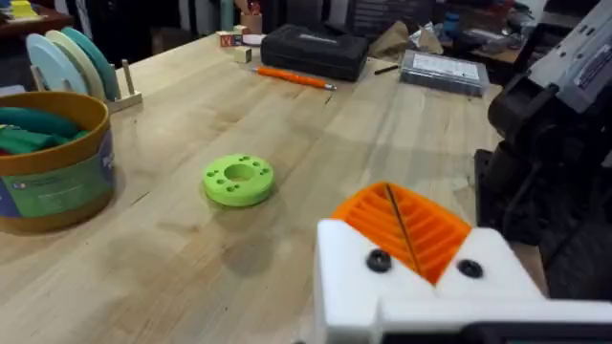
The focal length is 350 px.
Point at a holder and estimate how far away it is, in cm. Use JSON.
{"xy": [132, 99], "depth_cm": 58.3}
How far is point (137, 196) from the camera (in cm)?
41.0
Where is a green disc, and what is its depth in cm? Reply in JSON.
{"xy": [239, 175], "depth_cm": 45.0}
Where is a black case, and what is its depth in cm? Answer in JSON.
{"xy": [302, 51], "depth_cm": 76.7}
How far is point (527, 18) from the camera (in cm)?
153.0
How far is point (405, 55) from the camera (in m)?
0.88
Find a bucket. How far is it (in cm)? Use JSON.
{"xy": [55, 180], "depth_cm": 31.9}
